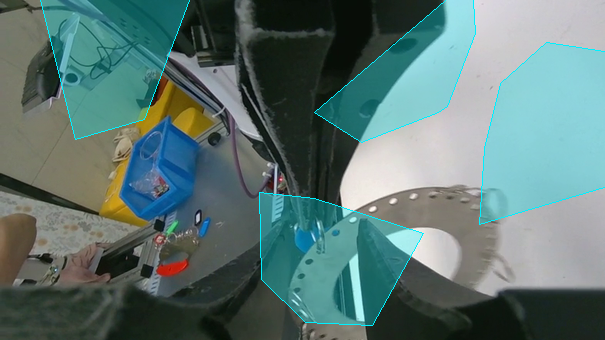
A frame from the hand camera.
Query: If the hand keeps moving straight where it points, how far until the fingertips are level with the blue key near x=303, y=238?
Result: 0.011 meters.
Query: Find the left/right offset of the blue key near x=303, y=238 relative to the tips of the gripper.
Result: 0.011 meters to the left.
